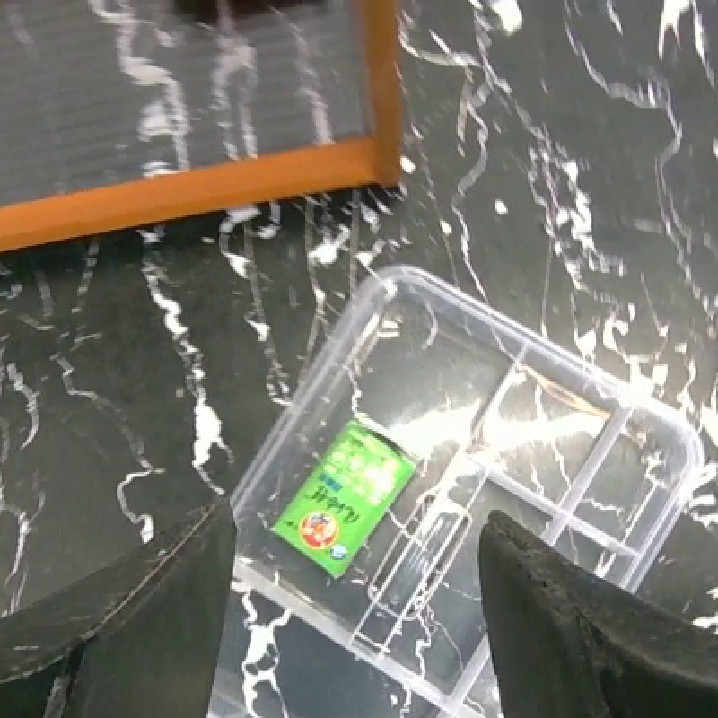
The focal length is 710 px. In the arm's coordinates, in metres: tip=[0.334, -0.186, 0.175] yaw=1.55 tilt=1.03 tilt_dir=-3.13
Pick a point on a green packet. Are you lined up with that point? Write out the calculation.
Green packet: pixel (356, 483)
Spot straight below the gripper: (376, 537)
Offset right in the picture ≈ -0.007 m
Offset up in the picture ≈ 0.021 m
Picture right, in the arm's axes = (cos(yaw), sin(yaw)) = (cos(1.55), sin(1.55)) = (0.021, 1.000)
Picture up, in the arm's axes = (-sin(yaw), cos(yaw)) = (-1.000, 0.021)
Move = offset right × picture right + offset up × picture up = -0.007 × (0.021, 1.000) + 0.021 × (-1.000, 0.021) = (-0.021, -0.007) m
New position = tip + move = (0.334, -0.186) + (-0.021, -0.007) = (0.313, -0.193) m
Length of the move = √((-0.021)² + (-0.007)²) = 0.022 m
Lined up (within 0.02 m)? 0.022 ≥ 0.02, so no
